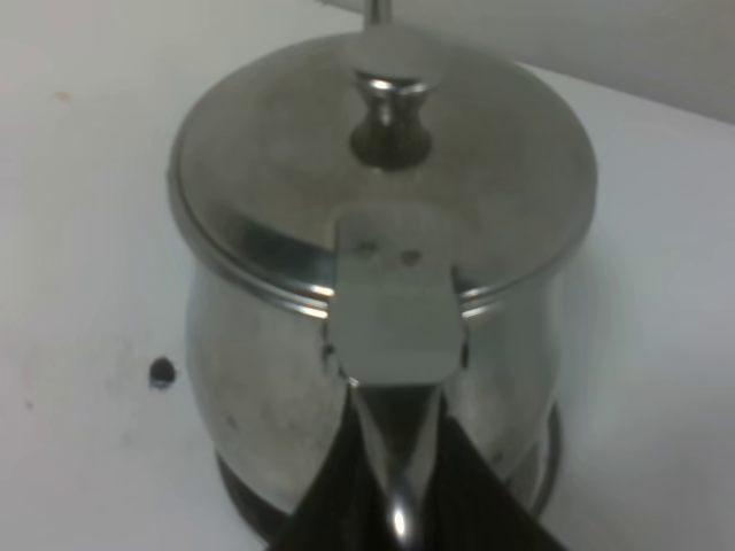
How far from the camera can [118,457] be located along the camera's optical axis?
195 mm

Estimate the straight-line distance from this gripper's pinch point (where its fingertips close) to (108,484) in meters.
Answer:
0.105

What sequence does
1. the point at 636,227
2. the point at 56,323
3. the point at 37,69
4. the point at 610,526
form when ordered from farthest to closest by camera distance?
the point at 37,69 > the point at 636,227 > the point at 56,323 > the point at 610,526

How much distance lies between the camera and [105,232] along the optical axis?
242 mm

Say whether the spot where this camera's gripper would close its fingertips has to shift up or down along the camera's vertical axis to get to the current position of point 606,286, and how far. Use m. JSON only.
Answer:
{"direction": "up", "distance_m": 0.027}

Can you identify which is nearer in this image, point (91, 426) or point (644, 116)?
point (91, 426)

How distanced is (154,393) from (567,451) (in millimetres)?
122

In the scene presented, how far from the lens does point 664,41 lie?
1.024 feet

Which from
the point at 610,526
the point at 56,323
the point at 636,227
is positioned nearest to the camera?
the point at 610,526

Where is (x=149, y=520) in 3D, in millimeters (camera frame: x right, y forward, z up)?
(-58, 185, -64)

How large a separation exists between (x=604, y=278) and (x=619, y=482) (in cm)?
7.3

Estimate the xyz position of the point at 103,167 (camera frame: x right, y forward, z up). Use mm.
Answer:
(-99, 261, 41)

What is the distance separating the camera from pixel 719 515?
194 millimetres

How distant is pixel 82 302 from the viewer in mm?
225

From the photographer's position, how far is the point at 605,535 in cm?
18.9

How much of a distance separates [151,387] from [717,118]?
27.7 centimetres

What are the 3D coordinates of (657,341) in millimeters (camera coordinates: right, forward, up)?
(93, 228, -21)

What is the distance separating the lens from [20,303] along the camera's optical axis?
224mm

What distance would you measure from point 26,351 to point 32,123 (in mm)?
105

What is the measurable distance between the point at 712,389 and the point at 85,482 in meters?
0.186

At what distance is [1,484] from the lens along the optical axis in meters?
0.189

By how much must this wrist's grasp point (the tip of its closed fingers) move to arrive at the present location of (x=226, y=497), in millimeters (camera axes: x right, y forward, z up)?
(-41, 70, -30)

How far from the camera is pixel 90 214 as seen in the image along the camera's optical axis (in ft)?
0.811

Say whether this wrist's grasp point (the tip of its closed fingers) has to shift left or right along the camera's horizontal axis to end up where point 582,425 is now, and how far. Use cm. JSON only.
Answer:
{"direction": "right", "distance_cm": 6.0}

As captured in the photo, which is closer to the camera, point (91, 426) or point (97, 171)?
point (91, 426)

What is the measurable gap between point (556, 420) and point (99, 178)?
0.180m
